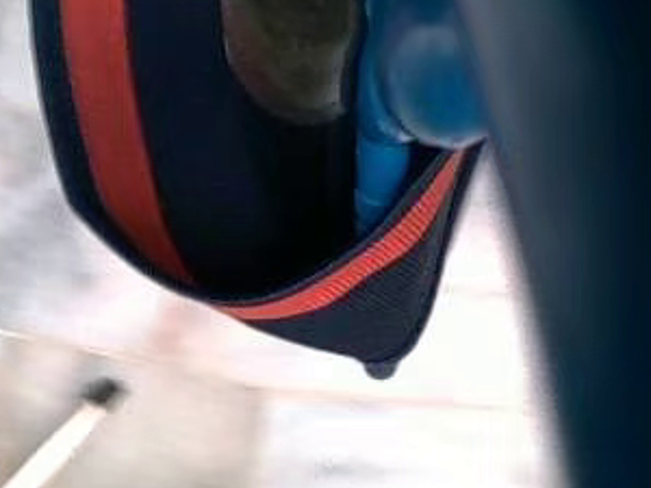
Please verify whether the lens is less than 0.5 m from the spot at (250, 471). no
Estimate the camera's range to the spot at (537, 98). 0.073 m
